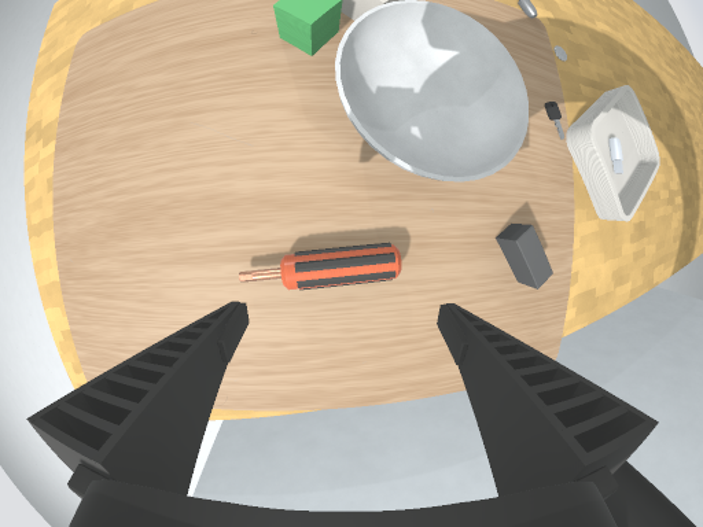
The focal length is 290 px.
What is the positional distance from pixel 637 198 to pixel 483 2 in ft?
0.87

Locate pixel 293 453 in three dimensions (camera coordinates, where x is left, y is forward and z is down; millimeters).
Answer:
(116, 477, 377)

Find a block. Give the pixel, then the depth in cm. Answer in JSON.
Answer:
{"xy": [525, 254], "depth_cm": 19.2}

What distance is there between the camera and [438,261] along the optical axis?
0.22 m

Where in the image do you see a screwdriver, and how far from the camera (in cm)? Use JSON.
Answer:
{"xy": [332, 266], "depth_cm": 18.2}

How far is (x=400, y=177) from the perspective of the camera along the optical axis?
0.20 metres

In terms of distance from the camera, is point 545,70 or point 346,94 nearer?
point 346,94

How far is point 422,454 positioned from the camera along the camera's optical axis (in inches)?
16.86

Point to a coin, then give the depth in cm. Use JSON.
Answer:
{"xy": [560, 54], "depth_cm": 19.6}

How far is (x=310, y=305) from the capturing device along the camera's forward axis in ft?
0.69

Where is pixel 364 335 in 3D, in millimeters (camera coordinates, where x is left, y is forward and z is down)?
(-10, 220, 56)

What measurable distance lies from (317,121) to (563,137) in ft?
0.77

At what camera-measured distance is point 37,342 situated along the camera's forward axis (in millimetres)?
743

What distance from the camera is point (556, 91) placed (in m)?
0.20

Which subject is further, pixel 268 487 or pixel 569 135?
pixel 268 487

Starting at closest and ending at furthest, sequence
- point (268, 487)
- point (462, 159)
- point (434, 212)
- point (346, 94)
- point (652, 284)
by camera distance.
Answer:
point (346, 94)
point (462, 159)
point (434, 212)
point (652, 284)
point (268, 487)

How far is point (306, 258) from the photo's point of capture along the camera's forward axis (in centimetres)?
18.4

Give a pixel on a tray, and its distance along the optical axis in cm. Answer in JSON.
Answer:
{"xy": [635, 153], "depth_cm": 22.3}

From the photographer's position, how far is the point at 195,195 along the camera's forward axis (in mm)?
189

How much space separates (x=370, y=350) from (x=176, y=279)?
0.16 meters

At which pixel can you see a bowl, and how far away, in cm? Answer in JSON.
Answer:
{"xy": [431, 91], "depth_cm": 19.0}

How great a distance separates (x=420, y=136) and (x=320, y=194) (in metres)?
0.09

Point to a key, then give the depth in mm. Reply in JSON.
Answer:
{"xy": [555, 115], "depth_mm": 204}
